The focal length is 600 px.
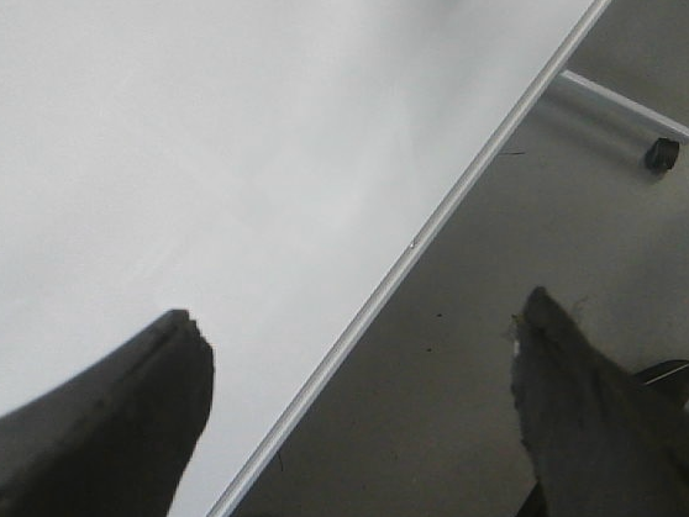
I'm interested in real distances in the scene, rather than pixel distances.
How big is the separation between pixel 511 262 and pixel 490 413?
0.274 m

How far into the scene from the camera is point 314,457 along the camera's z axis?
3.489 feet

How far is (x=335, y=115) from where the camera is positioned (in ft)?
1.316

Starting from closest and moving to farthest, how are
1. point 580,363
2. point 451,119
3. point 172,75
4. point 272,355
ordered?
point 580,363 → point 172,75 → point 272,355 → point 451,119

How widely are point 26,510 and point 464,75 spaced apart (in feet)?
1.476

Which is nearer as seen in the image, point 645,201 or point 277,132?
point 277,132

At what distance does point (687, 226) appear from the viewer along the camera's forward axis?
109.3 cm

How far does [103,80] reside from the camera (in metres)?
0.309

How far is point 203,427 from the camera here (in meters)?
0.120

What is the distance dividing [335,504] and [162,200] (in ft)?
2.692

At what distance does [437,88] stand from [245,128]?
16.6 cm

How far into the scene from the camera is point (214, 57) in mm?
340

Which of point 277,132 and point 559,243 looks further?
point 559,243

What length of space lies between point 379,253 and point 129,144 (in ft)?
0.675

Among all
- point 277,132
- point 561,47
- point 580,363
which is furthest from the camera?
point 561,47

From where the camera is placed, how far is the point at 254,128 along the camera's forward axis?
1.204 feet

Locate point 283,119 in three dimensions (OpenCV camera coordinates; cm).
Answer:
(-3.9, -8.8, 37.8)

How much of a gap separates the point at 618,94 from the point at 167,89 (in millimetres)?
1041

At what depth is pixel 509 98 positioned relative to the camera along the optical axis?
1.655ft

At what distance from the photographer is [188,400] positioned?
110 millimetres

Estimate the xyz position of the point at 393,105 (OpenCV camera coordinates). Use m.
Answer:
(0.035, -0.110, 0.430)

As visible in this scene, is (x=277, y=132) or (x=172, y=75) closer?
(x=172, y=75)

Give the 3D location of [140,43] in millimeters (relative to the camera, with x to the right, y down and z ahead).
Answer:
(-107, -112, 314)
